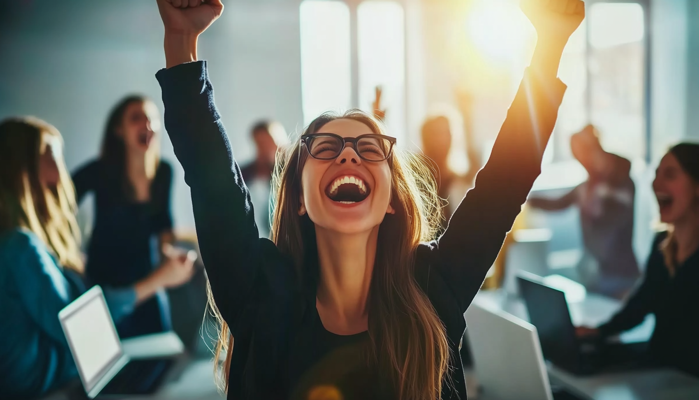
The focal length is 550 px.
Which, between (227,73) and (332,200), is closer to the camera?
(332,200)

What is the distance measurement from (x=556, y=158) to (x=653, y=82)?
125 cm

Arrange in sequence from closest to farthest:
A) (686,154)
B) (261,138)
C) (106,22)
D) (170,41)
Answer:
(170,41), (686,154), (261,138), (106,22)

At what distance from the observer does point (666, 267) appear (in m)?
2.04

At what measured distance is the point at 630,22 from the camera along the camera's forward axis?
5.83 metres

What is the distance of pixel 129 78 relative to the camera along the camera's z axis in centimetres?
485

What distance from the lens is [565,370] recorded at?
5.84 feet

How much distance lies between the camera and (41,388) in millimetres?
1678

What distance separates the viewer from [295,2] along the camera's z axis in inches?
208

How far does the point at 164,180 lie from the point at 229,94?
2574mm

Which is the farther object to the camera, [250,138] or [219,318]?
[250,138]

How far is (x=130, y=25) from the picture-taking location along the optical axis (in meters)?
4.86

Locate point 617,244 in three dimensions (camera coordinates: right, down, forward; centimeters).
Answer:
(140, 23, 288)

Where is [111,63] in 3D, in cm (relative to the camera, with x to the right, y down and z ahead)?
(-207, -118, 479)

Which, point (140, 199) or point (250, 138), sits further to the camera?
point (250, 138)

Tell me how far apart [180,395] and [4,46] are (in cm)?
396

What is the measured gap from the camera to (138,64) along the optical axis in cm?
488

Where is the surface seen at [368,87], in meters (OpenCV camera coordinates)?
(0.20, -1.16, 5.67)

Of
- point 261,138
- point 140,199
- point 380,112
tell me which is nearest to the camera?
point 380,112

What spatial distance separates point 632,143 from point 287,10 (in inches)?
153

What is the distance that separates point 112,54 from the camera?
4.78 m

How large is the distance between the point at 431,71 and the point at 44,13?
11.5 ft

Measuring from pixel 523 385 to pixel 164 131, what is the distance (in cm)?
416
